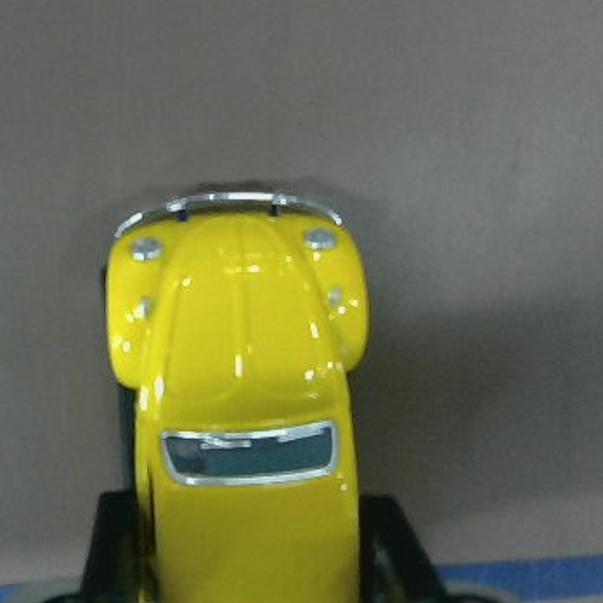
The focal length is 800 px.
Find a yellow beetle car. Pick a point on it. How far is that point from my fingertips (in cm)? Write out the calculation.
Where the fingertips would meet: pixel (246, 541), depth ≈ 16.0 cm
Yellow beetle car: pixel (236, 290), depth ≈ 13.5 cm
Forward = object depth - fingertip depth = 13.5 - 16.0 = -2.5 cm
Right of the fingertips ≈ -0.4 cm
Down from the fingertips ≈ -5.2 cm
Total distance = √(forward² + right² + down²) = √((-2.5)² + (-0.4)² + (-5.2)²) = 5.8 cm
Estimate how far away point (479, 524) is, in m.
0.171
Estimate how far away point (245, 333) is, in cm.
13.3
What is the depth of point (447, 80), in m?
0.157
